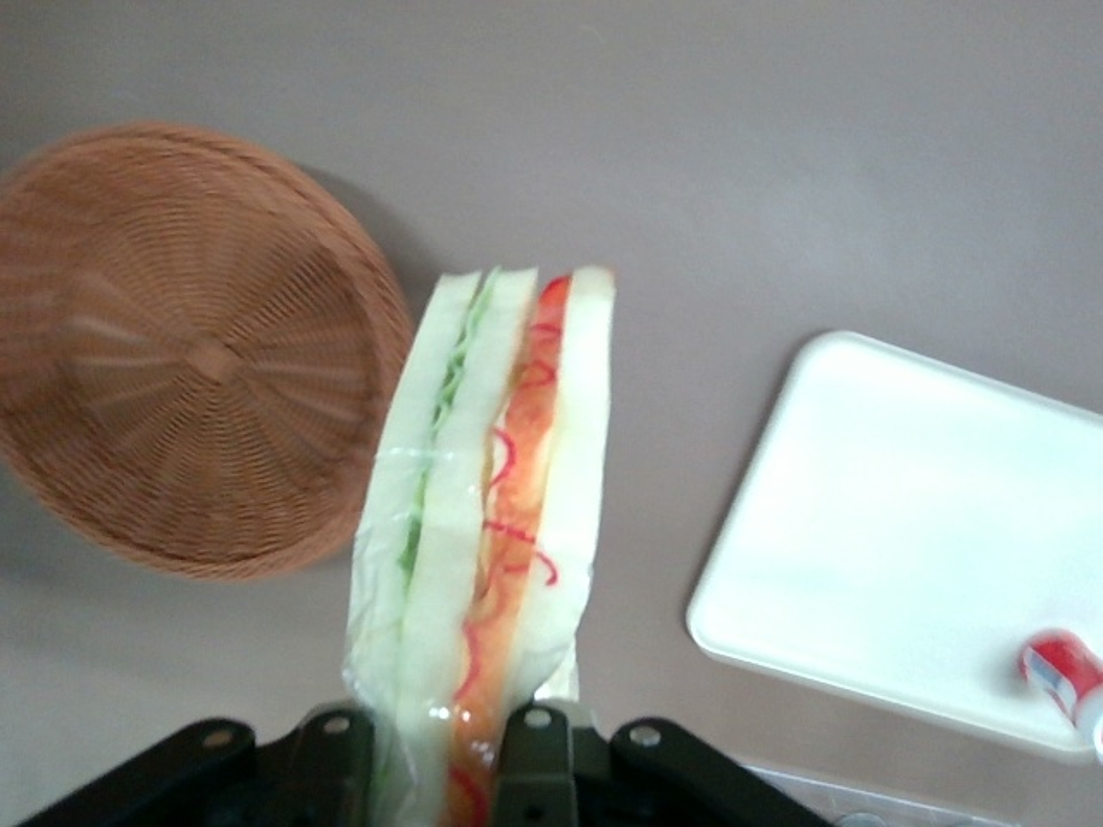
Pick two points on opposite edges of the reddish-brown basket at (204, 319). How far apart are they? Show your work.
Real size ~ 28.4 cm
Opposite edges: (205, 131), (205, 576)
Size in pixels = 576 - 131 = 445 px
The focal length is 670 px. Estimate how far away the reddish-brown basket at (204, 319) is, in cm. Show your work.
Depth = focal length * real size / size in pixels = 670 * 28.4 / 445 = 42.8 cm
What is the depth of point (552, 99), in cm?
42.6
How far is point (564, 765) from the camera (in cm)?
9.8
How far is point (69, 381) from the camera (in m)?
0.460
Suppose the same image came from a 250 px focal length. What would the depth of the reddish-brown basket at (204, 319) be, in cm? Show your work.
Depth = focal length * real size / size in pixels = 250 * 28.4 / 445 = 16.0 cm
